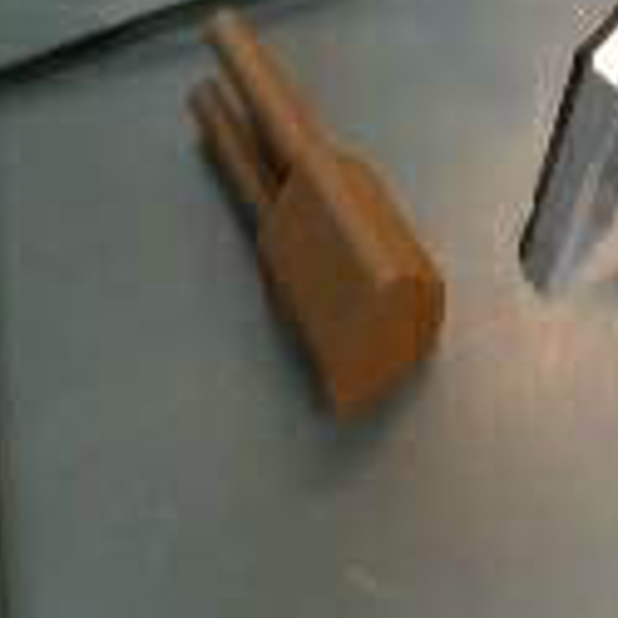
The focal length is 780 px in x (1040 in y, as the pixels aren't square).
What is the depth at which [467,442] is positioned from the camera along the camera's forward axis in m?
0.219

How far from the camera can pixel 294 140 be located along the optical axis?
0.225 m

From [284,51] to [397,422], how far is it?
0.122m

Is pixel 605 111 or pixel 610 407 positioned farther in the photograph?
pixel 610 407

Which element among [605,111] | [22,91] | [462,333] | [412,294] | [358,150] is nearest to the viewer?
[605,111]

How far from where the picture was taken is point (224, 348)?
236mm

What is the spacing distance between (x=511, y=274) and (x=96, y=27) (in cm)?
16.4

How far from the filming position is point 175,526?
8.40 inches

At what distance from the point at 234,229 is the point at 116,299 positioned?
41mm

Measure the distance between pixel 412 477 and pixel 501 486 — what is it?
0.024 meters

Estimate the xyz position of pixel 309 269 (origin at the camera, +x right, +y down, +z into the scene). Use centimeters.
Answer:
(0.0, -0.8, 21.2)

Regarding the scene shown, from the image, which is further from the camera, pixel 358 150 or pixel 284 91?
pixel 358 150

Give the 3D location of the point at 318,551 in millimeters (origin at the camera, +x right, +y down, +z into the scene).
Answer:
(3, 47, 209)

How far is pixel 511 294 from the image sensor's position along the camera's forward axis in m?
0.238

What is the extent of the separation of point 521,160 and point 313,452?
105 millimetres

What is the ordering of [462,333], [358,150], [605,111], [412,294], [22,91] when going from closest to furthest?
[605,111] → [412,294] → [462,333] → [358,150] → [22,91]

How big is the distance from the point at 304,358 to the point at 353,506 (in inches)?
1.37

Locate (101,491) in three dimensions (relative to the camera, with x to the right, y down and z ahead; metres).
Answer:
(-0.057, 0.037, 0.219)

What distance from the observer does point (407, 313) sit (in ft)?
0.695

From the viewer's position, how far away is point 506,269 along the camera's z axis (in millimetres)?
242

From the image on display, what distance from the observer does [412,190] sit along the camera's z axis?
0.257 meters

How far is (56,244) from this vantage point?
25.5 centimetres

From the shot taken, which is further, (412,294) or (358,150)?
(358,150)
